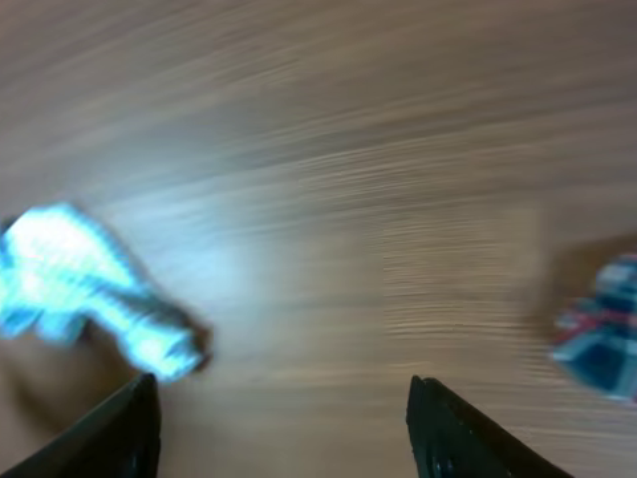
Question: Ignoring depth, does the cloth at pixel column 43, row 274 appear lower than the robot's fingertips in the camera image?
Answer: no

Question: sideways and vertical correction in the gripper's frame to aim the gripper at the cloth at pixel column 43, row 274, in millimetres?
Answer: left by 214 mm / down by 107 mm

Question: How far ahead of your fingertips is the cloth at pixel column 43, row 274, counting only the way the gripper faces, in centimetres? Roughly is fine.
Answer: ~24 cm

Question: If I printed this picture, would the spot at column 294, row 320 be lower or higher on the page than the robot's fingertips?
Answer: higher

